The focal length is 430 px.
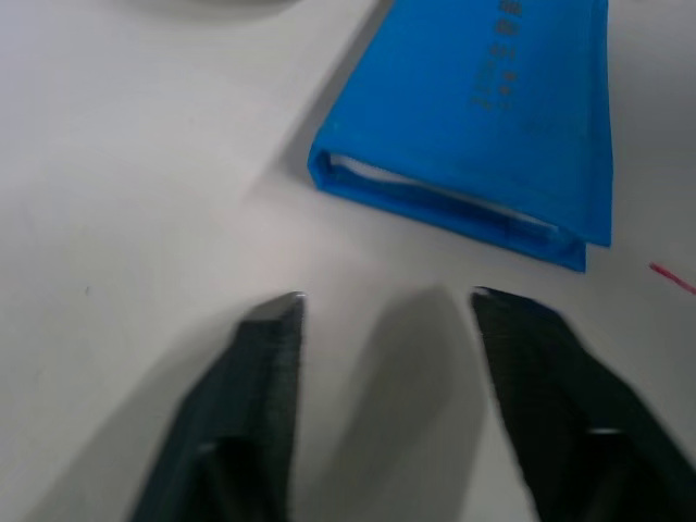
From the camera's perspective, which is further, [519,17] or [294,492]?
[519,17]

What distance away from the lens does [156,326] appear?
10.1 cm

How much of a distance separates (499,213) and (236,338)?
8.7 centimetres

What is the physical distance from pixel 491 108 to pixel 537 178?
2.8 centimetres

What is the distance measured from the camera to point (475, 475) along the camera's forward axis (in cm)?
9.0

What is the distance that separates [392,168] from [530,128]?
0.149 feet

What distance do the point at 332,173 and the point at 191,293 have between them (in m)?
0.05

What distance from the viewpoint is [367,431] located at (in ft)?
0.30

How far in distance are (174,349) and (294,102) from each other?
93mm

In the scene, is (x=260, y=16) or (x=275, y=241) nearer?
(x=275, y=241)

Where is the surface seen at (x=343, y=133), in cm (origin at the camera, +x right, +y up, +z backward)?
(-0.1, 3.3, -10.8)

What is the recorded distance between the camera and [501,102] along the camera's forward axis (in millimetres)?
124

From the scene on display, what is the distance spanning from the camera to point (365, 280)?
0.11 meters

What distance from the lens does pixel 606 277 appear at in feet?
0.41

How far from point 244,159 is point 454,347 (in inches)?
3.26

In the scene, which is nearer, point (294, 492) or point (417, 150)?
point (294, 492)

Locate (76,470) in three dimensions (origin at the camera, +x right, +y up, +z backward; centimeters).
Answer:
(-5.4, -4.1, -8.4)

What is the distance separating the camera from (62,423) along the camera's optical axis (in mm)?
88

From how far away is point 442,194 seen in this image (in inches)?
4.92

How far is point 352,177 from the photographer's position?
0.12 meters

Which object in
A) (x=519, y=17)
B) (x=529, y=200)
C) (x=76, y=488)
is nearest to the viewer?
(x=76, y=488)

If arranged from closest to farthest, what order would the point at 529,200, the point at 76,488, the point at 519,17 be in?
the point at 76,488 → the point at 529,200 → the point at 519,17

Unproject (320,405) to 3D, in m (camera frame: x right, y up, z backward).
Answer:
(-0.006, -0.032, -0.094)
